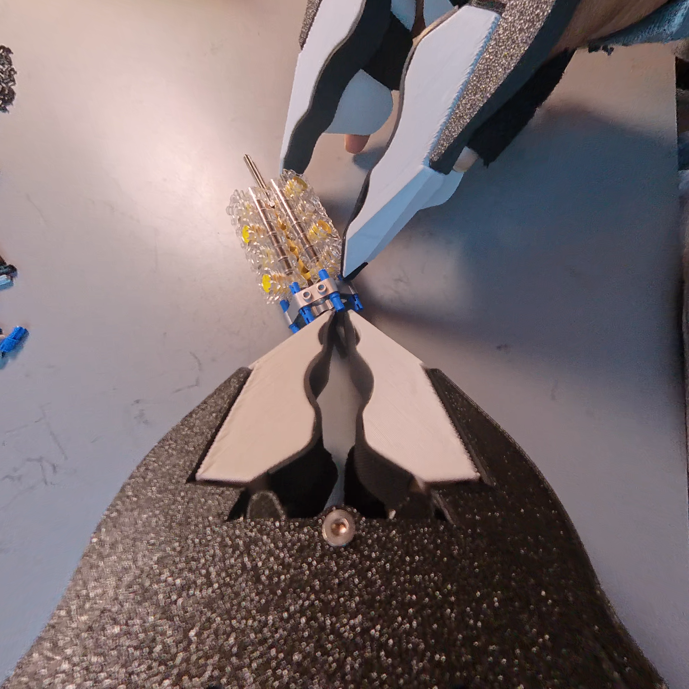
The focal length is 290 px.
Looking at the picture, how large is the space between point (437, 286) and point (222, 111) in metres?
0.20

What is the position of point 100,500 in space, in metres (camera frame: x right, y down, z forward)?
(-0.128, 0.082, 0.152)

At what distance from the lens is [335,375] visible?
16.0 cm

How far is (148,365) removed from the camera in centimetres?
16.7

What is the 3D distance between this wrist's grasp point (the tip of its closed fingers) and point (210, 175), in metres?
0.14

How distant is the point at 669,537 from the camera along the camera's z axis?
13.4 cm

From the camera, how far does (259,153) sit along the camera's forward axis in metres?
0.20

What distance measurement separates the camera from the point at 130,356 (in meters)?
0.17

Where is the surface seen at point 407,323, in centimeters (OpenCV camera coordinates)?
(3.6, -1.2, 16.4)

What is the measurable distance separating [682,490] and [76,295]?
344mm

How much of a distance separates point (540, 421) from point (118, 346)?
0.24m

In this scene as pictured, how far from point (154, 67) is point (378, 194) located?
0.23 m

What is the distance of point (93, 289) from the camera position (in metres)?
0.18

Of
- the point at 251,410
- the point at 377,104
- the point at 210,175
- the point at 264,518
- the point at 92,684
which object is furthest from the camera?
the point at 210,175

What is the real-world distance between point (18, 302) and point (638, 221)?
1.239 ft

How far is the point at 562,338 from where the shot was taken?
15.7cm

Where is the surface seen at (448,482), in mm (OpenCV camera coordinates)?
(23, 30, 64)

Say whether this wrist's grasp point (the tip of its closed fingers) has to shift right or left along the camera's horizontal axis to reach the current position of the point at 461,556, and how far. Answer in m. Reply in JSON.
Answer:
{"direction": "right", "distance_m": 0.020}

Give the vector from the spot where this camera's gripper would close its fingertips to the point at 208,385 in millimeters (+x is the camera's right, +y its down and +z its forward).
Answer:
(-76, 38, 10)

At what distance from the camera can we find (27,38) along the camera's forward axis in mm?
229

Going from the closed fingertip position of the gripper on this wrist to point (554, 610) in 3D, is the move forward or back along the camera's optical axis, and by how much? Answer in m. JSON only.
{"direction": "back", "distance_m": 0.110}

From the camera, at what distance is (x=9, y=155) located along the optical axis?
0.20m

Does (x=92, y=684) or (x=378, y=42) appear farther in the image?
(x=378, y=42)

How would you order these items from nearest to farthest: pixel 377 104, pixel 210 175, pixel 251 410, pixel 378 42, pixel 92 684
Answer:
pixel 92 684
pixel 251 410
pixel 378 42
pixel 377 104
pixel 210 175

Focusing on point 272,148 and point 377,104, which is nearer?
point 377,104

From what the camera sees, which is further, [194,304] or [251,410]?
[194,304]

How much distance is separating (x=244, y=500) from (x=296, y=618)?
0.98 inches
